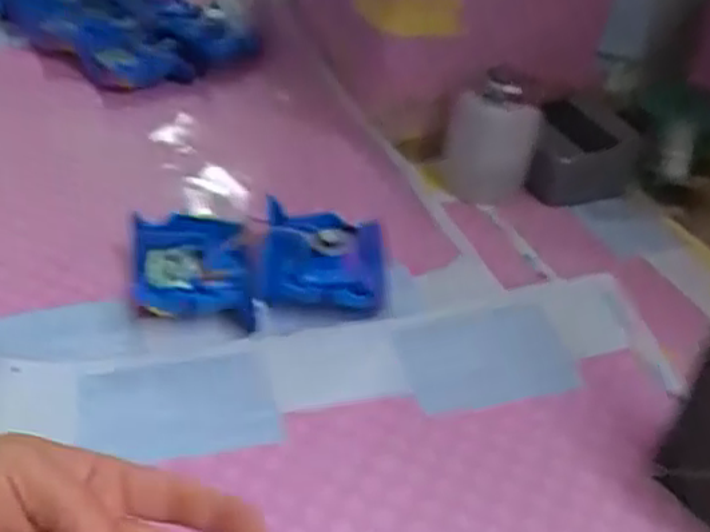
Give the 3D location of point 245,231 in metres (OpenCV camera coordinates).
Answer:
(-0.074, -0.023, 0.557)

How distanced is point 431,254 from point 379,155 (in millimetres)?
107

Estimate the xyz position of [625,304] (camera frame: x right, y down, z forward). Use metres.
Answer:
(0.178, 0.025, 0.554)

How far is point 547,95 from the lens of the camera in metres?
0.731

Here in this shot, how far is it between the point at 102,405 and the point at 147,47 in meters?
0.375

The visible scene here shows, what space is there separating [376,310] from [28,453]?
275 millimetres

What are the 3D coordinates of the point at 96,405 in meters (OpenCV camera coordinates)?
(-0.146, 0.079, 0.462)

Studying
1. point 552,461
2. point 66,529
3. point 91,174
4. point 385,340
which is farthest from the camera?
point 91,174

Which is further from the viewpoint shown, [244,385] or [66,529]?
[244,385]

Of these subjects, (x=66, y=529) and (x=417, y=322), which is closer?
(x=66, y=529)

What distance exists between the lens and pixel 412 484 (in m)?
0.447

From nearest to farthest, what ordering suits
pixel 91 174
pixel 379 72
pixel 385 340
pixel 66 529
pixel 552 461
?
pixel 66 529, pixel 552 461, pixel 385 340, pixel 379 72, pixel 91 174

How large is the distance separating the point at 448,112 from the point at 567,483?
313 mm

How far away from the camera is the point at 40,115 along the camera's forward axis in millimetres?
800

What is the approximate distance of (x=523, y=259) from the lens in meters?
0.650

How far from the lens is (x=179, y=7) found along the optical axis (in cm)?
79.1

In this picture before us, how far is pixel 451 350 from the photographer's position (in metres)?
0.525

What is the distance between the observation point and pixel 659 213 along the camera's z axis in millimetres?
698

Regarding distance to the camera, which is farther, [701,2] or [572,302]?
[701,2]

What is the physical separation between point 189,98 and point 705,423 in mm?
523

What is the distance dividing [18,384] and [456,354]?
0.859 ft

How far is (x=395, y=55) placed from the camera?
0.647m

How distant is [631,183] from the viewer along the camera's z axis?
733 millimetres
